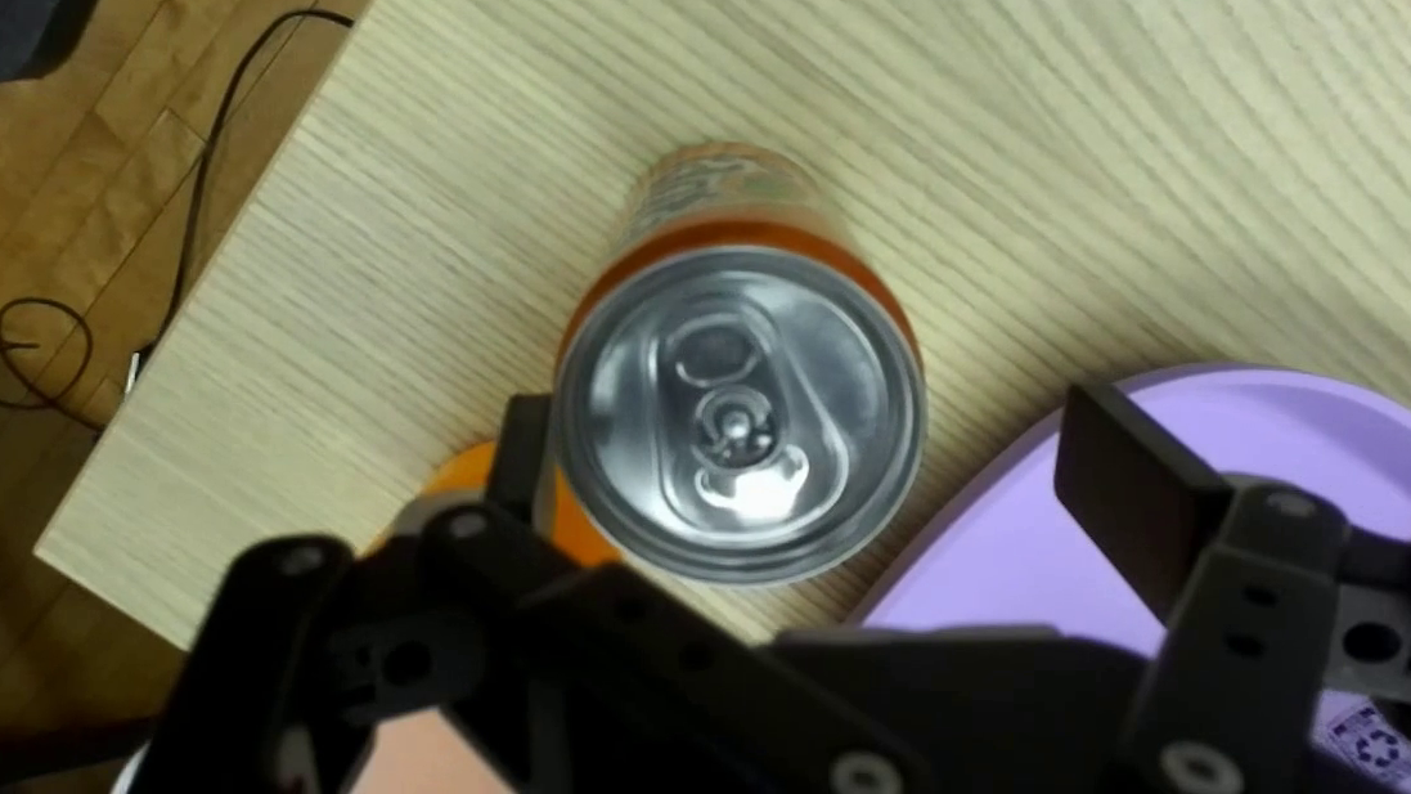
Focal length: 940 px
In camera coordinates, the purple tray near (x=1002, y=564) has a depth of 25.1 centimeters.
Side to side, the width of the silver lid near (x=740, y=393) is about 5.5 centimeters.
